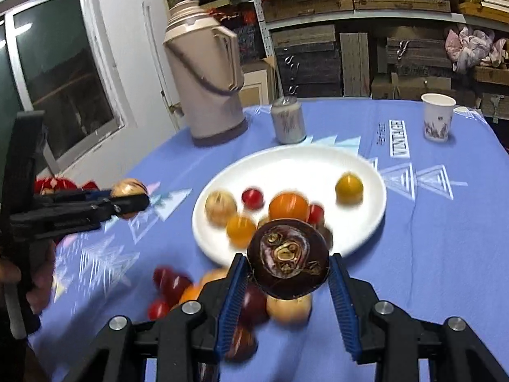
Taking the top-left corner as the origin, which would have the maximum y pixel coordinate, the paper cup or the dark brown round fruit seen at 286,251?
the dark brown round fruit
Reading the scene left to right like a line of text, which comes first, the paper cup or the beige thermos jug?
the beige thermos jug
If the arm drove the camera straight at either of the dark brown round fruit seen at 286,251 or the paper cup at the same speed, which would leave less time to stop before impact?
the dark brown round fruit
Which way, right or left, should the view swing so the shot moves off the paper cup and onto the dark brown round fruit seen at 286,251?
left
In a coordinate system for this image where y increases upward, would the dark brown round fruit seen at 286,251 get a lower y value than the paper cup?
yes
Suppose you skip the paper cup except when it is nearer the camera than the dark brown round fruit seen at 286,251. Do you skip the paper cup?
yes
